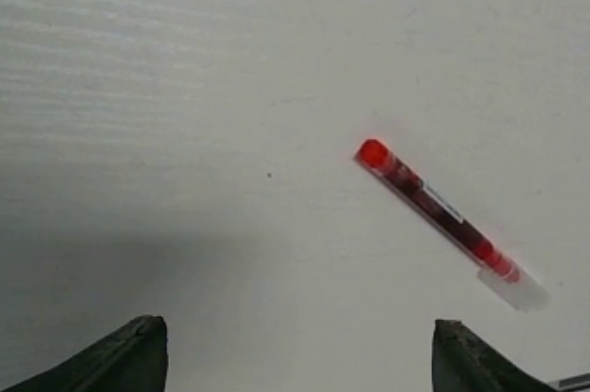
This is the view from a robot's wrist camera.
1. What side-to-side motion aligns the claw with the red pen at column 451, row 220 in inches?
right 2.3in
2. Let me know the depth of the red pen at column 451, row 220. Use inches.
about 10.8in
